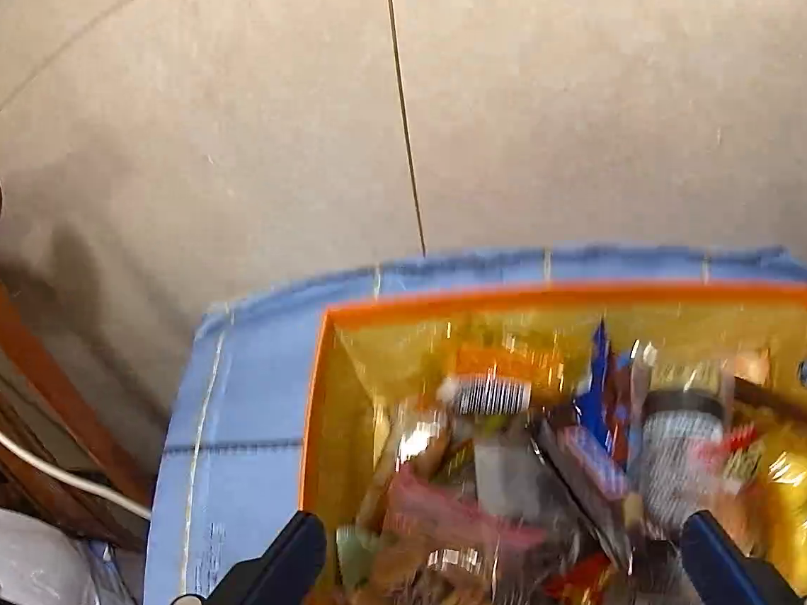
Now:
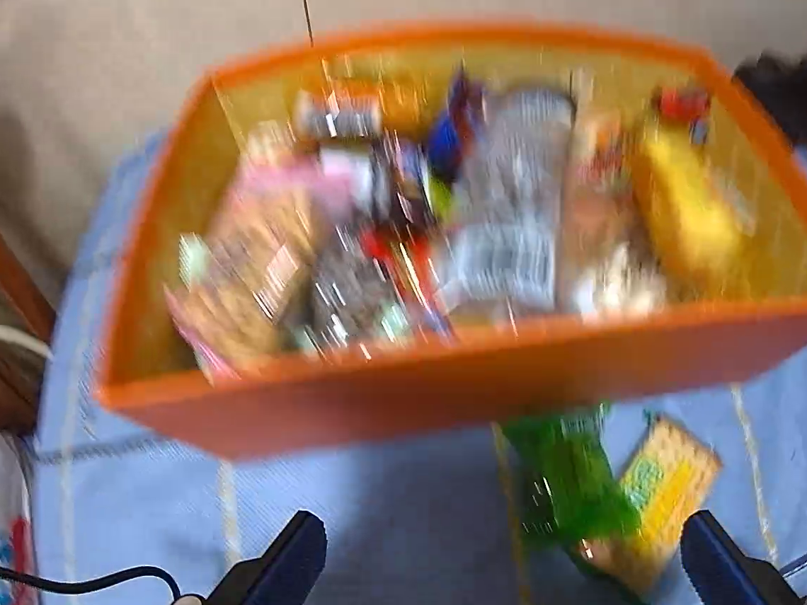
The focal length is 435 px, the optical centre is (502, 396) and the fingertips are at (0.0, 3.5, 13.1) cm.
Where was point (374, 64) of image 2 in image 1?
[514, 318]
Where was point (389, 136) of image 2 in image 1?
[541, 428]
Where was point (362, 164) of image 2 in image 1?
[520, 470]
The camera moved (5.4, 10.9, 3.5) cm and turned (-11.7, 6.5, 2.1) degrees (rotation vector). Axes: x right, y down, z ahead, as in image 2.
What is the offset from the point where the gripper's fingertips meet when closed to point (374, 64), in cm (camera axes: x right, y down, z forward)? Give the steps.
Same point in image 1: (514, 318)
Lens distortion: too large to triangulate
Depth ~ 19.8 cm
Right of the camera ~ -7.8 cm
Down from the camera ~ -20.2 cm
Offset = (right, down, depth) - fingertips = (-7.8, -20.2, 19.8) - (0.0, 3.5, 13.1) = (-7.8, -23.7, 6.7) cm
Is that point where the fingertips would close? no
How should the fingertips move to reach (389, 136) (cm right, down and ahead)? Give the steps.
Same point in image 1: (541, 428)
Lens distortion: too large to triangulate
Depth ~ 20.0 cm
Right of the camera ~ -6.1 cm
Down from the camera ~ -14.1 cm
Offset = (right, down, depth) - fingertips = (-6.1, -14.1, 20.0) - (0.0, 3.5, 13.1) = (-6.1, -17.6, 6.9) cm
Is that point where the fingertips would close? no
